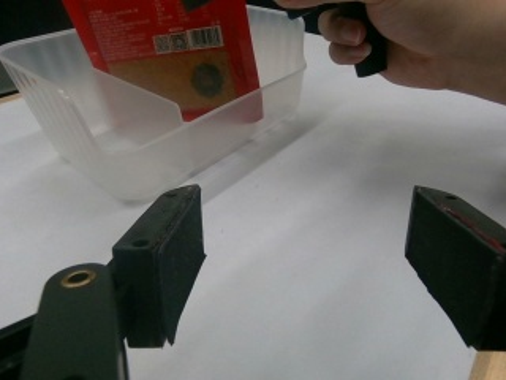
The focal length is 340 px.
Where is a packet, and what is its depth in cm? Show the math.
Pixel: (173, 45)
Edges: (90, 60), (253, 60)
Size in pixels = 253 − 90 = 163 px
True size ≈ 14.2 cm
Distance = focal length × true size ÷ size in pixels = 340 × 14.2 ÷ 163 = 29.6 cm
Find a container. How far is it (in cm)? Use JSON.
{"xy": [114, 127], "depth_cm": 33.0}
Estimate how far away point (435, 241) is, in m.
0.087
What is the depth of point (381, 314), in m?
0.189
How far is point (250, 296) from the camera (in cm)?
19.6
